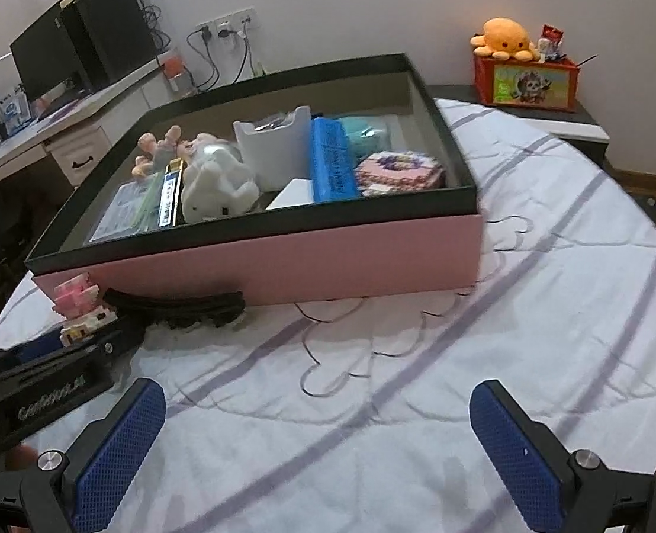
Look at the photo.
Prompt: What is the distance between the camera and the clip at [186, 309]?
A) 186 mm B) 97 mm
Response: A) 186 mm

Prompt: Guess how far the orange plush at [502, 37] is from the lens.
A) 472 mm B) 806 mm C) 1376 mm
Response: B) 806 mm

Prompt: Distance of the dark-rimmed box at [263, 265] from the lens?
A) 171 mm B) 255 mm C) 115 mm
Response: A) 171 mm

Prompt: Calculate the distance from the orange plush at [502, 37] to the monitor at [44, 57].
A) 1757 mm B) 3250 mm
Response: A) 1757 mm

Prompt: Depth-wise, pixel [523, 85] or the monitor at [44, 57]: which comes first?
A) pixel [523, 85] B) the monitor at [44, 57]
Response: A) pixel [523, 85]

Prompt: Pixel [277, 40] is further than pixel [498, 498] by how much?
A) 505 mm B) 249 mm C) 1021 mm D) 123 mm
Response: C) 1021 mm

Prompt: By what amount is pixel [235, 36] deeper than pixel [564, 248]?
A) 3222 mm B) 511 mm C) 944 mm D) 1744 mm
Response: C) 944 mm

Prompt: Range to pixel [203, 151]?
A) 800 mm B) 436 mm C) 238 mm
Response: C) 238 mm

